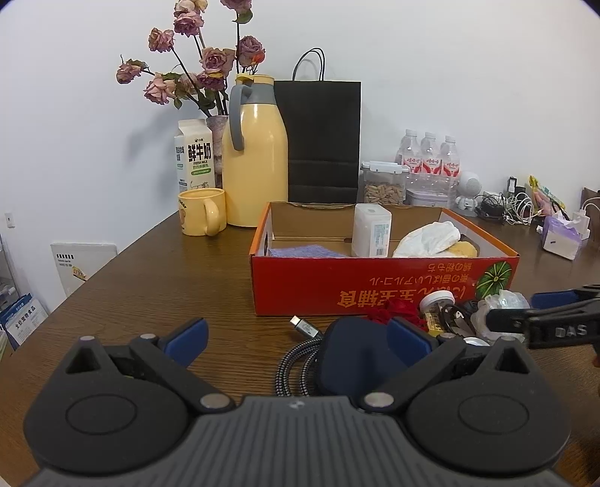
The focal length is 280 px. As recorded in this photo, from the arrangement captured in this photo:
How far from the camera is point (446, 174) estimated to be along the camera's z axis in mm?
708

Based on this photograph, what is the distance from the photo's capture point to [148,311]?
297 millimetres

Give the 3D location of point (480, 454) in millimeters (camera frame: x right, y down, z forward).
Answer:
(36, 40, 35)

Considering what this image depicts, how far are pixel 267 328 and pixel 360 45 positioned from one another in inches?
30.43

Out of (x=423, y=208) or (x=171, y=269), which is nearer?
(x=171, y=269)

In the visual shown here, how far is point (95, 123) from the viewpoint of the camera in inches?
28.04

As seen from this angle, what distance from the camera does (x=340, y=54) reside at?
2.102 ft

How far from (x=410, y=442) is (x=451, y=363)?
0.135 feet

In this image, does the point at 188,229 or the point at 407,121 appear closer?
the point at 188,229

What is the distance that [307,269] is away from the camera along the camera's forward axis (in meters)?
0.269

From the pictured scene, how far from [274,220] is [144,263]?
0.770 feet

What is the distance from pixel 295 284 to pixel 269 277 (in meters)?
0.027

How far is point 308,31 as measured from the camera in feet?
2.015

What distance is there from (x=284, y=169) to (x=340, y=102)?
0.226m

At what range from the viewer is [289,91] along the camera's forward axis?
604mm

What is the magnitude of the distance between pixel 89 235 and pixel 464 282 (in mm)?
1173

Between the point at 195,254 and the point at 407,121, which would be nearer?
the point at 195,254

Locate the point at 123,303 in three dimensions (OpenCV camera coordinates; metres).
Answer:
(-0.226, 0.068, 0.306)

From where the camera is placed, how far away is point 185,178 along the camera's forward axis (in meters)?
0.608

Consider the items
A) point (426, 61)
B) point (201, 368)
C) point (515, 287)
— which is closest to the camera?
point (201, 368)

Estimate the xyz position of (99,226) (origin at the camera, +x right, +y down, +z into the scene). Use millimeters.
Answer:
(-745, -89, 858)

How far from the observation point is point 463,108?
2.210ft

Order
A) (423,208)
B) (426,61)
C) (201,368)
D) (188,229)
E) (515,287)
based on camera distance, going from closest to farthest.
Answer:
(201,368)
(515,287)
(423,208)
(188,229)
(426,61)
